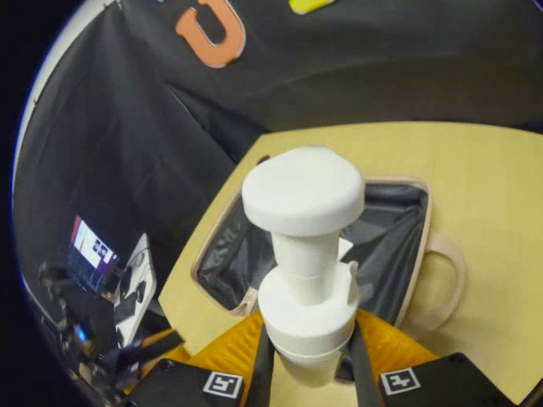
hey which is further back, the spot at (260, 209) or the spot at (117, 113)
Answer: I think the spot at (117, 113).
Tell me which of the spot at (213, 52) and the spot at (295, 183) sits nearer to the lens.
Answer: I'd say the spot at (295, 183).
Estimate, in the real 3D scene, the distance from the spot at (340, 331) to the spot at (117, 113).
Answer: ~92.3 cm
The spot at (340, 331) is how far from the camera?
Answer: Close to 8.8 cm.
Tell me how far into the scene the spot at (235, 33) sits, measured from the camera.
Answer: About 51.2 cm.
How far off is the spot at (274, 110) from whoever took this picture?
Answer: About 70.1 cm from the camera.
